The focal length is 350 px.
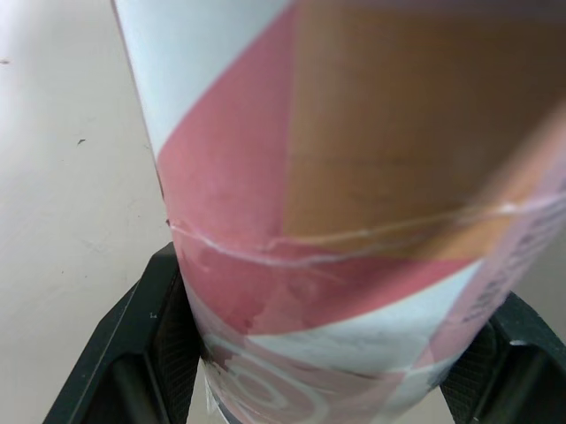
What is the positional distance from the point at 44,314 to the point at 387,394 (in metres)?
0.105

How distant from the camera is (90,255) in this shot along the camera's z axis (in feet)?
0.377

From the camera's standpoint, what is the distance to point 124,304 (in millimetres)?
65

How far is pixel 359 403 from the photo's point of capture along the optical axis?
0.211ft

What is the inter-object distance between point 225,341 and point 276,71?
4.7 centimetres

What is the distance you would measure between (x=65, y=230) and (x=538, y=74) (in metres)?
0.132

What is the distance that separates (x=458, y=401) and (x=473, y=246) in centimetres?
4.1

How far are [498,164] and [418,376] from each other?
4.2 centimetres

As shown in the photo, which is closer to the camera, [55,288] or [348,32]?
[348,32]

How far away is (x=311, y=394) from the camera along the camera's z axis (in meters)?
0.062

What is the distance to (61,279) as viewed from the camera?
0.113 meters

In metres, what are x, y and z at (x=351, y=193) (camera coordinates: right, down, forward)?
(0.008, -0.002, 0.042)

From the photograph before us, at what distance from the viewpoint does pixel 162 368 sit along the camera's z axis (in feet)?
0.200

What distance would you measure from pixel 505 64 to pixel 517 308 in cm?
4.8

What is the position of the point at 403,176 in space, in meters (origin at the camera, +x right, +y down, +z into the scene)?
(0.014, -0.004, 0.041)

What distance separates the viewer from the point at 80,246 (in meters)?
0.116

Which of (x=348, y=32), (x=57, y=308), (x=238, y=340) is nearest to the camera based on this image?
(x=348, y=32)

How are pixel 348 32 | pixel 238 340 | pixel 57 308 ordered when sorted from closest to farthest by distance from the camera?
pixel 348 32 → pixel 238 340 → pixel 57 308

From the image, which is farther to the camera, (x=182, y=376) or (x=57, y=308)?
(x=57, y=308)

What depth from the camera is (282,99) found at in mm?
39

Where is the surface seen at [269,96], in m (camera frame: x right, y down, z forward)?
(-0.002, -0.013, 0.039)

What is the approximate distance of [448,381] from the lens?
0.073 m

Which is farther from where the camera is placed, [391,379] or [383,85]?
[391,379]
